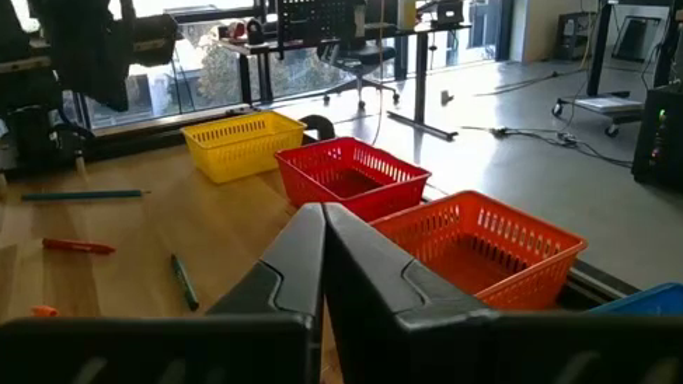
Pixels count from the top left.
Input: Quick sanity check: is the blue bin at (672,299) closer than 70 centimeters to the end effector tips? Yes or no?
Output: Yes
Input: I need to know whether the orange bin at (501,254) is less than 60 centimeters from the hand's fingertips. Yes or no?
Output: Yes
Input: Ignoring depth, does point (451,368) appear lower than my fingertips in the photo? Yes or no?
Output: Yes
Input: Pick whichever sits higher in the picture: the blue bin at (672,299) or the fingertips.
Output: The fingertips
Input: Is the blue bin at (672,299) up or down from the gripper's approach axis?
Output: Down
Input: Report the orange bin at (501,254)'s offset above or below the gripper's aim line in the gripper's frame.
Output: 16.9 centimeters down
